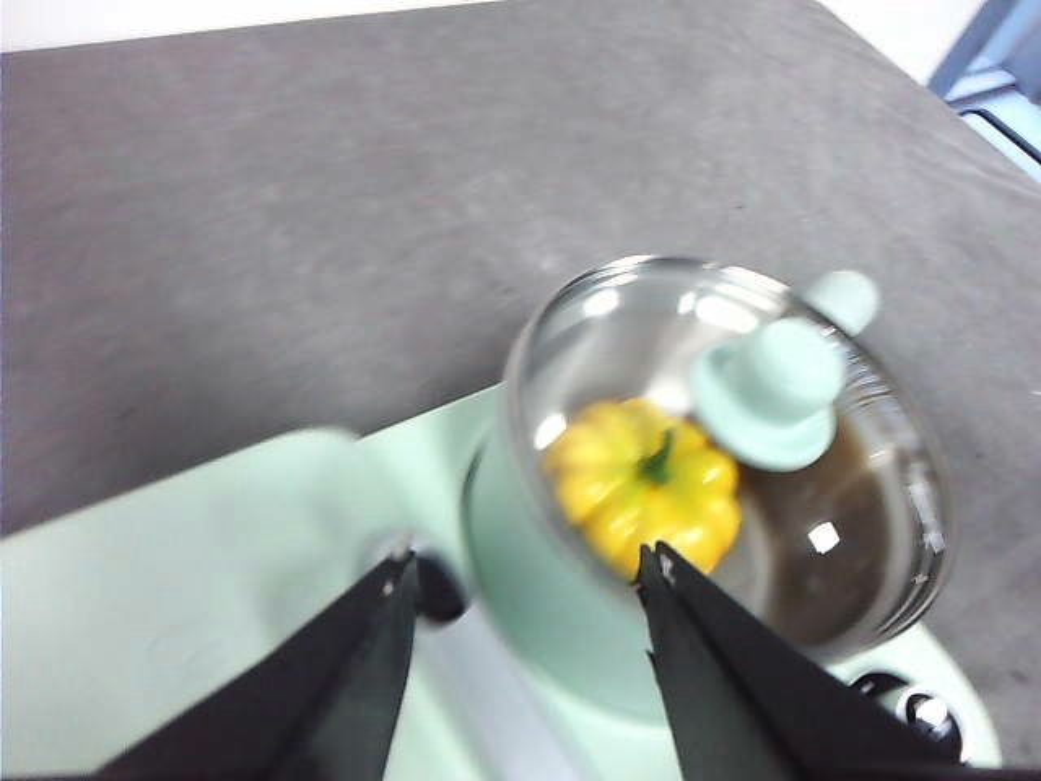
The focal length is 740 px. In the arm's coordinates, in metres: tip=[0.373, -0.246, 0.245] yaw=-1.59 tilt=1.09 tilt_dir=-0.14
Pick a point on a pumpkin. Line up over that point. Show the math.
Pumpkin: at (643, 479)
Spot straight below the gripper: (458, 710)
Error right in the image ≈ 0.062 m
Error up in the image ≈ 0.084 m
Image right, in the arm's axes = (cos(yaw), sin(yaw)) = (cos(-1.59), sin(-1.59)) = (-0.019, -1.000)
Image up, in the arm's axes = (-sin(yaw), cos(yaw)) = (1.000, -0.019)
Move = error right · image right + error up · image up = 0.062 · (-0.019, -1.000) + 0.084 · (1.000, -0.019) = (0.083, -0.064) m
Target = tip + move = (0.373, -0.246) + (0.083, -0.064) = (0.456, -0.310) m
Distance to move = √(0.083² + (-0.064)²) = 0.105 m
Lined up already (within 0.02 m)? 0.105 ≥ 0.02, so no
